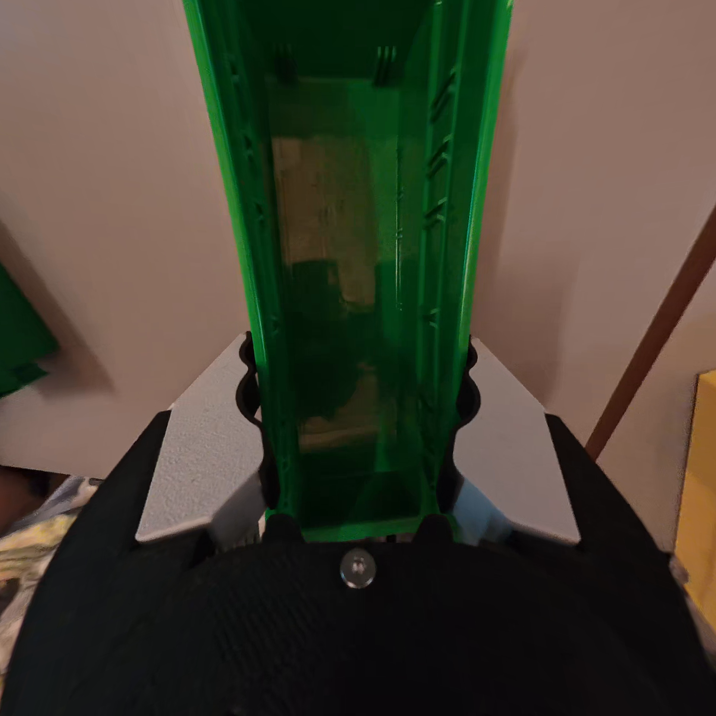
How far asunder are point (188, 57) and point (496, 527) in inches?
11.74

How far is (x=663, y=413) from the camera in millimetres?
276

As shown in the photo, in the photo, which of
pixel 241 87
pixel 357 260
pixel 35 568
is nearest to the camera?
pixel 241 87

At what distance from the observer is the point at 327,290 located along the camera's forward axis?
199 millimetres

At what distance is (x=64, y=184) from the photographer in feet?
0.792

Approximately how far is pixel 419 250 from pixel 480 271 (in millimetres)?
96

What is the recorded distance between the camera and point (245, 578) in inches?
1.90

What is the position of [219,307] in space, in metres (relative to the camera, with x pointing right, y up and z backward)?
(-0.128, 0.047, -0.277)

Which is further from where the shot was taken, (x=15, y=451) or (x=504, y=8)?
(x=15, y=451)

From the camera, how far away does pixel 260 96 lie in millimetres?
152

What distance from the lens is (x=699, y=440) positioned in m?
0.271

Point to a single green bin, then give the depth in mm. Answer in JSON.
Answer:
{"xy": [348, 232], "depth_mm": 193}

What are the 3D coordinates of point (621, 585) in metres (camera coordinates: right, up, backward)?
(0.045, -0.039, -0.051)

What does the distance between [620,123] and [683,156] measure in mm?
46

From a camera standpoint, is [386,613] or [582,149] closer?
[386,613]

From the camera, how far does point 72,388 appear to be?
350mm

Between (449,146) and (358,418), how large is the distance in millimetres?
170

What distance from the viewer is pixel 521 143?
19.4cm
